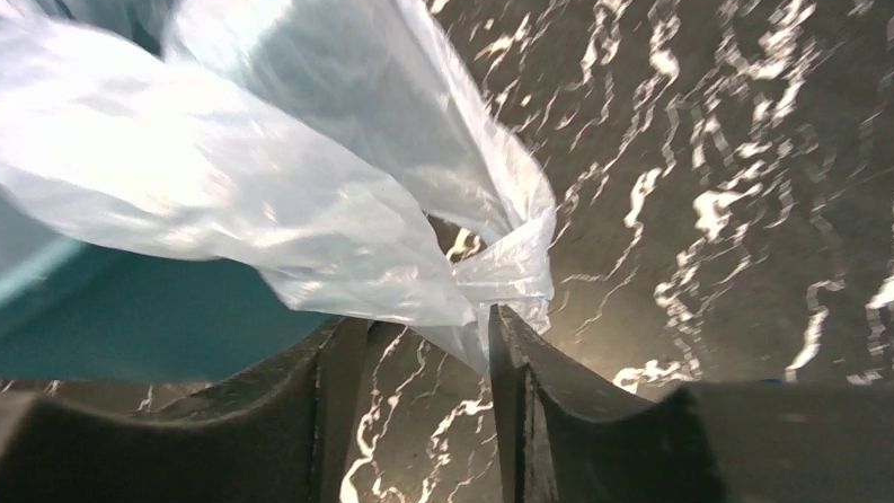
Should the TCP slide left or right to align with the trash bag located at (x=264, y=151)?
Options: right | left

left

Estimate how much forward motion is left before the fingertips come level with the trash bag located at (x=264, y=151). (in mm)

12 mm

